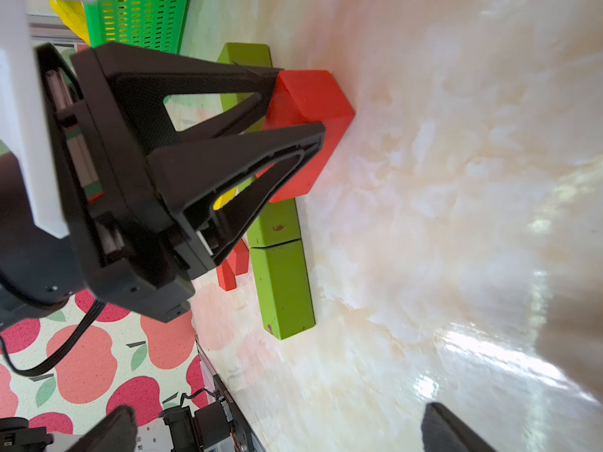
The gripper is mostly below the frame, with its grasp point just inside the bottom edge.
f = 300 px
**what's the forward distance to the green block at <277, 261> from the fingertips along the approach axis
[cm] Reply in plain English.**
I'd say 11.7 cm.

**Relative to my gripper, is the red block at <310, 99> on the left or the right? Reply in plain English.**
I'm going with right.

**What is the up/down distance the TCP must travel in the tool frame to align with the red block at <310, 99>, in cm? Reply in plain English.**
Roughly 8.5 cm up.

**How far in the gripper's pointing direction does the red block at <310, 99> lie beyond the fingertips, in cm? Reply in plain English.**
It's 8.9 cm.

